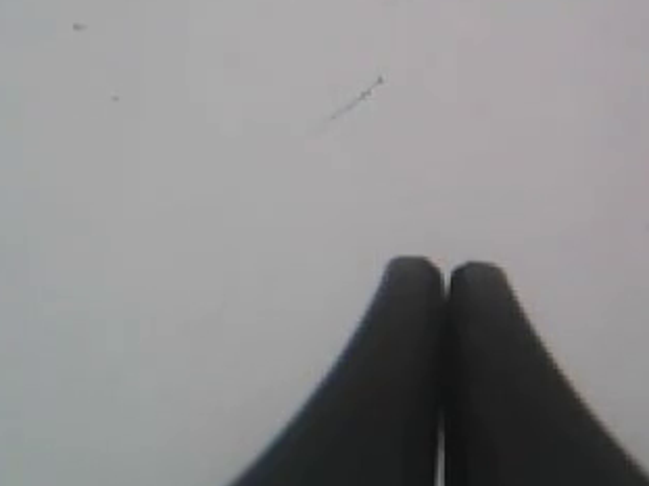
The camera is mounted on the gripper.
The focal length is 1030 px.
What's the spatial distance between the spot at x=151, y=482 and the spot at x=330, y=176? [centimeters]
~8 cm
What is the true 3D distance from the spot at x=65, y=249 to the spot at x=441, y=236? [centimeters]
~9 cm
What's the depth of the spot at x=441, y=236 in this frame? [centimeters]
~25 cm
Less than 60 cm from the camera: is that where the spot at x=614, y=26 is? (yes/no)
yes
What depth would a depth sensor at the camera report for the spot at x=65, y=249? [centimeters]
~26 cm
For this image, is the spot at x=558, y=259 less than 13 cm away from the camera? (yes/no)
no
